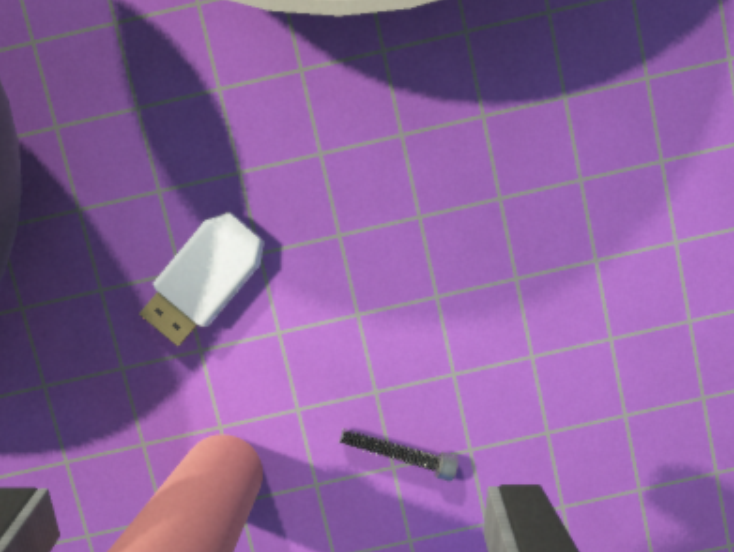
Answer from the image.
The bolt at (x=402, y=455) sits 169 mm from the camera.
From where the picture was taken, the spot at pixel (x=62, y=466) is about 173 mm away.
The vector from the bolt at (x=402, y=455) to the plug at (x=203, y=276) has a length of 76 mm.
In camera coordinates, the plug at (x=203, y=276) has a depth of 163 mm.
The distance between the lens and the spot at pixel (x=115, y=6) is 166 mm.
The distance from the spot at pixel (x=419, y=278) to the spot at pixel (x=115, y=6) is 113 mm.
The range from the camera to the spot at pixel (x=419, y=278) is 171 mm.
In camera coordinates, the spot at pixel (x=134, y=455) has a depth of 173 mm.
